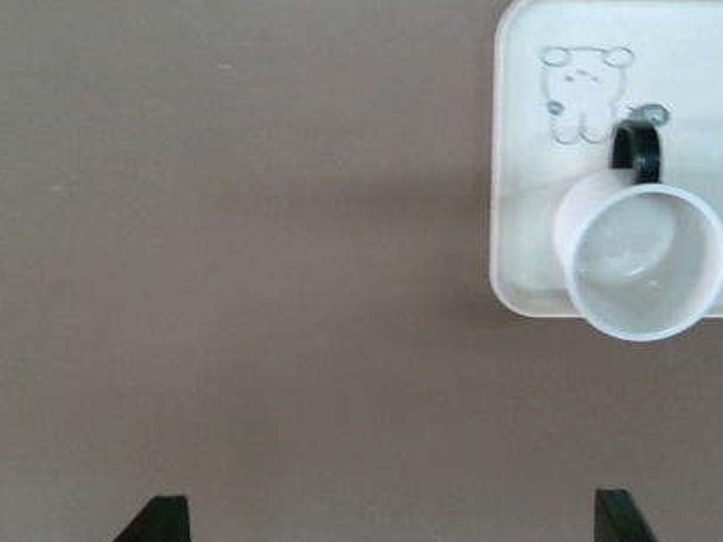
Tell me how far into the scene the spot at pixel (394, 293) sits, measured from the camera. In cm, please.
49.3 centimetres.
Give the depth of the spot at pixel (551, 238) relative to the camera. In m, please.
0.466 metres.
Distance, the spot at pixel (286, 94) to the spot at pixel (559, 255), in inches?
8.4 inches.
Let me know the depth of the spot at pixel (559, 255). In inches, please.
18.3 inches.
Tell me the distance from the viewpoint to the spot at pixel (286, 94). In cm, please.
45.5 centimetres.
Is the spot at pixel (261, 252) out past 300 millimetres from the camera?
Yes.
